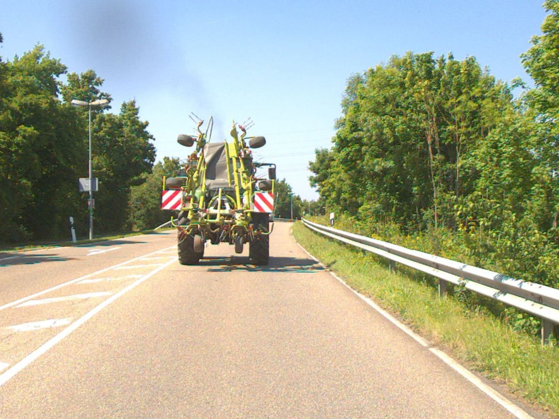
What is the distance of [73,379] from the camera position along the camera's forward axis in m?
6.85

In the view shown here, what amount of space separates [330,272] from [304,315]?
7.13m

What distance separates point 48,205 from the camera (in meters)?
45.1

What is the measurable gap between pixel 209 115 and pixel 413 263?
23.5 feet

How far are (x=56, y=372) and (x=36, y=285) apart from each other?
307 inches

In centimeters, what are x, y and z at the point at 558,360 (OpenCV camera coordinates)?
(248, 127, 716)

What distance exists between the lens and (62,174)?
151ft

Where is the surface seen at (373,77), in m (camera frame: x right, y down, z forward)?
(5.06, -6.85, 43.10)

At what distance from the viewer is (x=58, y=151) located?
1647 inches

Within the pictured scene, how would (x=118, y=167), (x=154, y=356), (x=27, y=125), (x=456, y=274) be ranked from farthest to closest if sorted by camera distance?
1. (x=118, y=167)
2. (x=27, y=125)
3. (x=456, y=274)
4. (x=154, y=356)

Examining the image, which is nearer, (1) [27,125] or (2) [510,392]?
(2) [510,392]

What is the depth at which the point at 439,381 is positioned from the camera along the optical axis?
23.0ft

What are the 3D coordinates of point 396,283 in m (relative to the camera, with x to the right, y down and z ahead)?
(1.92, 1.16, 13.20)

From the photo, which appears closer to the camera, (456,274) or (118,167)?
(456,274)

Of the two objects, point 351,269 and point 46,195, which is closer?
point 351,269

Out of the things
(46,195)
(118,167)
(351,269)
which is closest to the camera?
(351,269)

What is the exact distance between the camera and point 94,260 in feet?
69.6

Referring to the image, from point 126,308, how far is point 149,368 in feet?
14.2

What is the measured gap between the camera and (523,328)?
8442 mm

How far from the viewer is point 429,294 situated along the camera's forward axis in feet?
38.5

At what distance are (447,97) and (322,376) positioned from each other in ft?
97.7

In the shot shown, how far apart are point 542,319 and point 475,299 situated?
2.48 meters

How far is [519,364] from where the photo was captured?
22.7ft
